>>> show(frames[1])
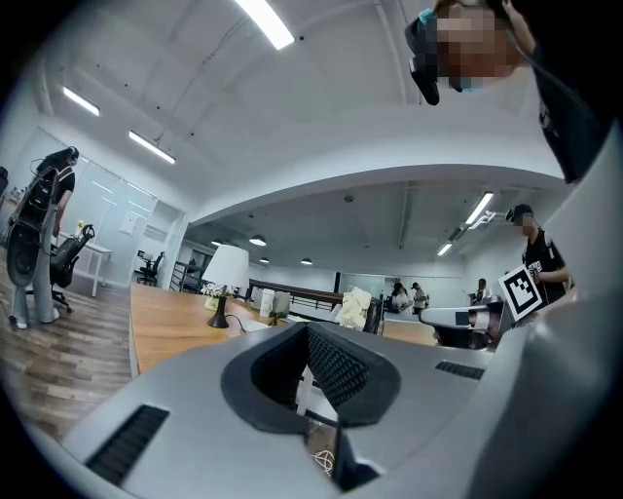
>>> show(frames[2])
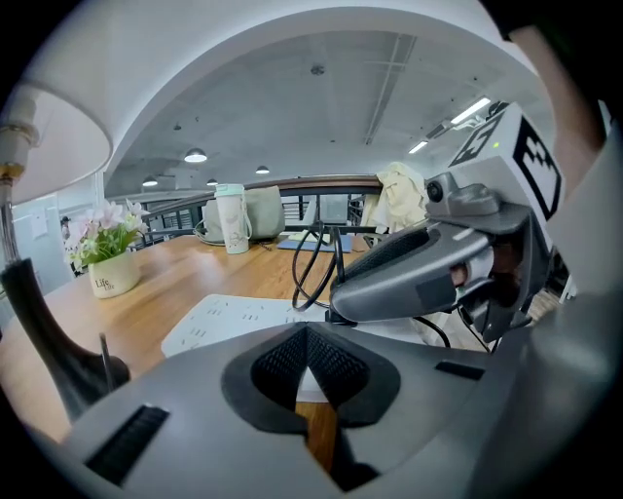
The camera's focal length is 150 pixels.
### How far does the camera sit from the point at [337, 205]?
559cm from the camera.

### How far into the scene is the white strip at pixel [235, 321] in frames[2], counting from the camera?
I'd estimate 15cm.

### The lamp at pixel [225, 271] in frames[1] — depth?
55cm, roughly.

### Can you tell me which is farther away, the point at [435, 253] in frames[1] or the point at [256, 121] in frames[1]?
It would be the point at [435, 253] in frames[1].

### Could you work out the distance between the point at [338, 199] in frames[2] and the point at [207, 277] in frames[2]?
About 583cm apart.

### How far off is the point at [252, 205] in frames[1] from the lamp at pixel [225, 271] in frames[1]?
Looks like 200cm.

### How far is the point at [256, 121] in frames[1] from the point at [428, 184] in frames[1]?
That's roughly 367cm.

